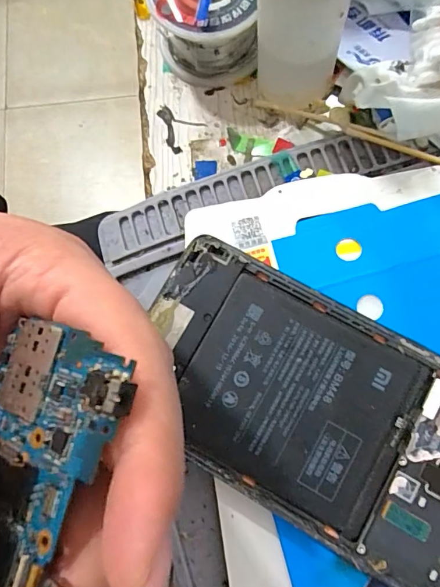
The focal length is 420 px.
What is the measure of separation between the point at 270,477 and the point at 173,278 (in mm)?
81

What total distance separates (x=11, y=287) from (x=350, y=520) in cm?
12.8

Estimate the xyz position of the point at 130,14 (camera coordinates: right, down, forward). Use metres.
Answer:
(-0.225, -0.709, 1.093)

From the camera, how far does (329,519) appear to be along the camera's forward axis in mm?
141

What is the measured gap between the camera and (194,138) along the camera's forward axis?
0.201 m

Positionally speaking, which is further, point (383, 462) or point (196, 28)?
point (196, 28)

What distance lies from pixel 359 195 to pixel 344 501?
0.390 ft

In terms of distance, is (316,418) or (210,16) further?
(210,16)

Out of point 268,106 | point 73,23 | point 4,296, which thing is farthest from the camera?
point 73,23

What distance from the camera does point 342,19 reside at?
6.09 inches

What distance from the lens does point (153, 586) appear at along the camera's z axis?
7.3 cm

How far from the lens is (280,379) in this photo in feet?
0.499

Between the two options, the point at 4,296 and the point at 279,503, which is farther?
the point at 279,503

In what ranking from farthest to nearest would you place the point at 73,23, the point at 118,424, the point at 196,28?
the point at 73,23
the point at 196,28
the point at 118,424

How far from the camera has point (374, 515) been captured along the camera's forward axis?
141mm

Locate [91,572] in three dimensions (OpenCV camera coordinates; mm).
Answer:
(-25, 56, 86)

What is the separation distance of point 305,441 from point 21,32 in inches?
54.63

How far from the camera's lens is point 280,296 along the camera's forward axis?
6.27 inches

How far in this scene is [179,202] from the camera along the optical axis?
19.0 centimetres

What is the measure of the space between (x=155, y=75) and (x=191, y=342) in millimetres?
137

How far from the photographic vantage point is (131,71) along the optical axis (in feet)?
3.508

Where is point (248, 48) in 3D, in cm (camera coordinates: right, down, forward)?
(1.4, -11.5, 19.8)

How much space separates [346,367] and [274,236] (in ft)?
0.198
